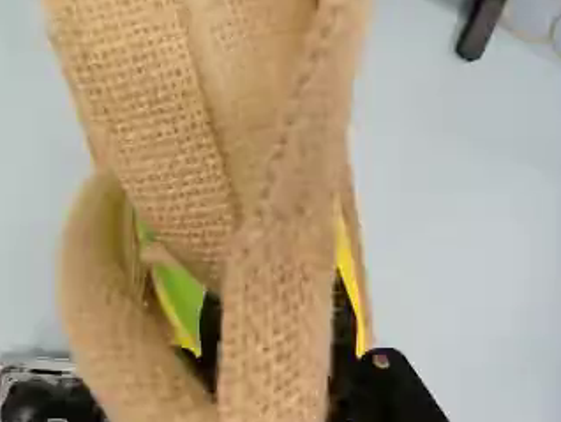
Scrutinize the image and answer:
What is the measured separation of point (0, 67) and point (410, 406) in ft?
3.474

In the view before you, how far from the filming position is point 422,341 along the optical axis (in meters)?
1.228

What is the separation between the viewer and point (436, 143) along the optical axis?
114.3cm

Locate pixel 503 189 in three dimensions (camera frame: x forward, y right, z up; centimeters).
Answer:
(121.3, 63.9, 6.2)

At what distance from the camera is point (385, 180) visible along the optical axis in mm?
1125

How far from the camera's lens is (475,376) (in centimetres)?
128.8

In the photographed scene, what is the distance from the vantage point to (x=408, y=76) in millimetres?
1093

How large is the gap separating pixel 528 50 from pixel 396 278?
74.1 centimetres

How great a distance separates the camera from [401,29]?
1068 mm

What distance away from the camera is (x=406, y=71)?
1090 millimetres

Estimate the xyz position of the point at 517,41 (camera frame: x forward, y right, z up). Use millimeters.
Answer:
(1152, 663, 474)

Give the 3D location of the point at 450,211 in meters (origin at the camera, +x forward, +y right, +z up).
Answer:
(1.183, 0.473, 0.001)

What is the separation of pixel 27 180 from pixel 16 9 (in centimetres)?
37.1

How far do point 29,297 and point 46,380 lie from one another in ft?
0.618

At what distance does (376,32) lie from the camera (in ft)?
3.443

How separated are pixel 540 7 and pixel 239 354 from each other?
56.03 inches

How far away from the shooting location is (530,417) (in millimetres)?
1359
